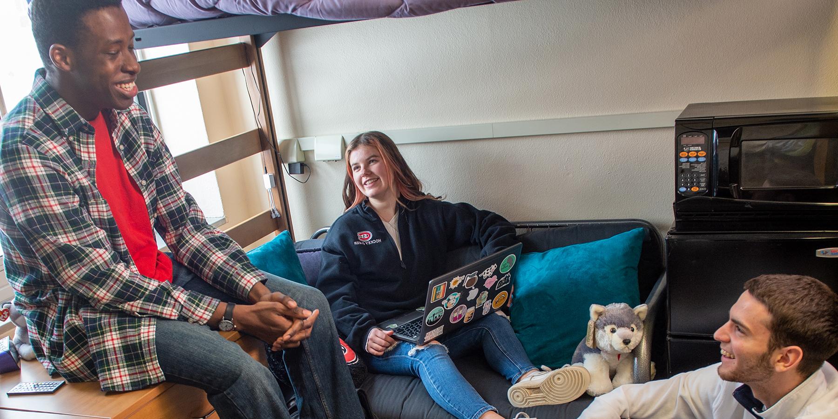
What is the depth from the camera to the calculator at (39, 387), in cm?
156.2
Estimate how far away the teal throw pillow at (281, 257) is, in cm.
235.5
